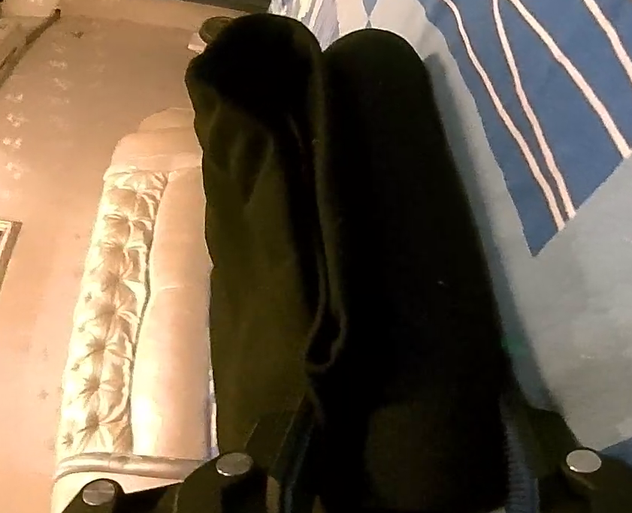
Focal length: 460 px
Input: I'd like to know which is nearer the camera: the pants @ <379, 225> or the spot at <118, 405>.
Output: The pants @ <379, 225>.
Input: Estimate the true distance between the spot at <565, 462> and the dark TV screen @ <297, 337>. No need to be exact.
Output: Not in this picture.
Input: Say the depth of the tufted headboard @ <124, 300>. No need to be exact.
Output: Approx. 64 inches.
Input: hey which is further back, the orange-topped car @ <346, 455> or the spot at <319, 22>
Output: Not in this picture.
